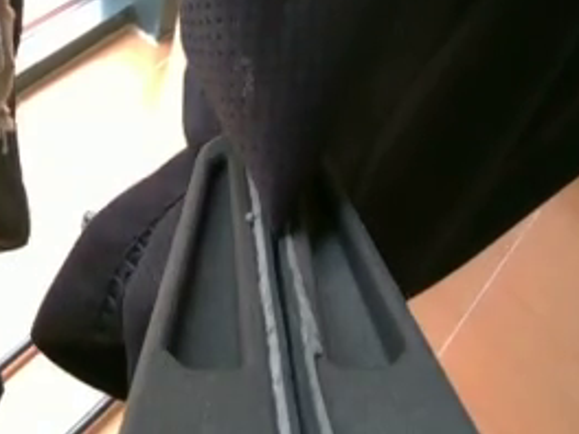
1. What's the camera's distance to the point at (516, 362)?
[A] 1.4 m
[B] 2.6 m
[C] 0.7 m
A
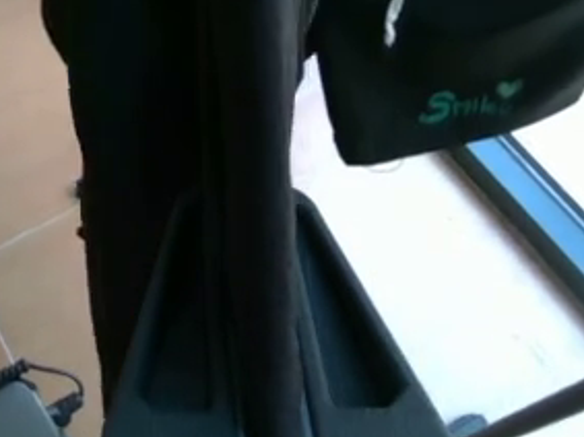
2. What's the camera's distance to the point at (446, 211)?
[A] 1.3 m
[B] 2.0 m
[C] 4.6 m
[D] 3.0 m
A
